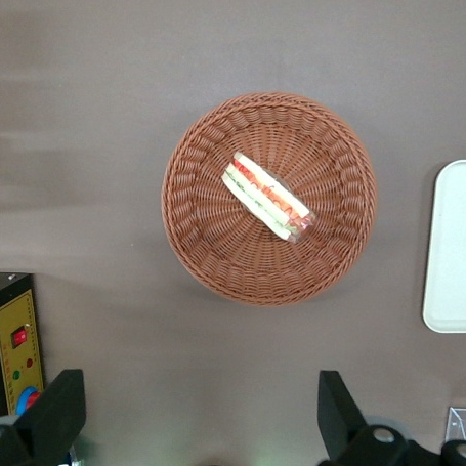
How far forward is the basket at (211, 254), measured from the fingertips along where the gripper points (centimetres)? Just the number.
44.2
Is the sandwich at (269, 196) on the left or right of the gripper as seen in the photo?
right
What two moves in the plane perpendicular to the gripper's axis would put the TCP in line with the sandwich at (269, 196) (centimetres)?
5.9 to the right, then 6.2 up
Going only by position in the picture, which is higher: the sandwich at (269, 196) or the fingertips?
the sandwich at (269, 196)
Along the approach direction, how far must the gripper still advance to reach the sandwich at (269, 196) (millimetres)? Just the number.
350
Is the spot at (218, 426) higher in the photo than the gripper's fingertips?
no
